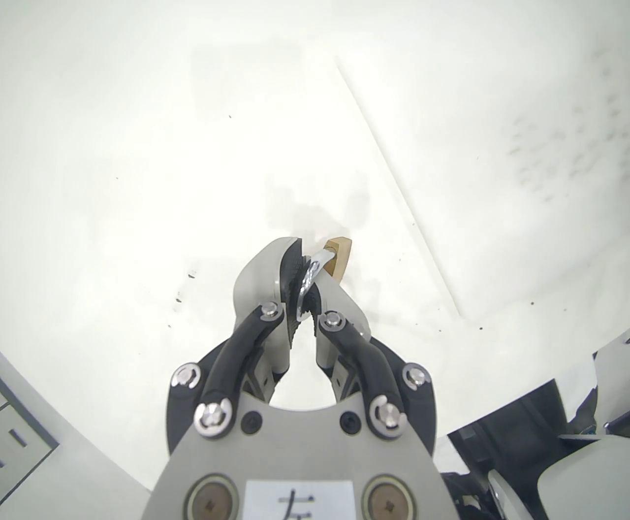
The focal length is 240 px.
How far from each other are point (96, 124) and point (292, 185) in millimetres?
134

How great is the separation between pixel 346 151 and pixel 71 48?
18.9 centimetres

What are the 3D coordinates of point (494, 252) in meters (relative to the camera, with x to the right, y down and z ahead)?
(0.134, -0.005, 0.163)

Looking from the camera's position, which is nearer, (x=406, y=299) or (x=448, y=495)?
(x=448, y=495)

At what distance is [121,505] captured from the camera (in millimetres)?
1394

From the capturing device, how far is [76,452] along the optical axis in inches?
48.14

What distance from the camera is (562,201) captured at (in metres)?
0.15

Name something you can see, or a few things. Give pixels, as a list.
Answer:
- brass padlock [341, 256]

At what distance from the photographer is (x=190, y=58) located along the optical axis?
0.13 meters

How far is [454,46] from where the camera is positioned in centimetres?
12.7

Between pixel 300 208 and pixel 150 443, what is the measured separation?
0.28m

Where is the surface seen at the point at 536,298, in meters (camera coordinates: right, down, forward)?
(0.180, 0.030, 0.174)

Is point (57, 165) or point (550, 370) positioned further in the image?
point (550, 370)

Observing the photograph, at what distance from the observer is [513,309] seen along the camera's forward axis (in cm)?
17.7

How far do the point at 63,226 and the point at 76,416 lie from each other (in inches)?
8.06

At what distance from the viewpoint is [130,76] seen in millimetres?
135

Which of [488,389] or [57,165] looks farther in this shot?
[488,389]

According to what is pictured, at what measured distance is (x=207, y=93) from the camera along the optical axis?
0.453 feet
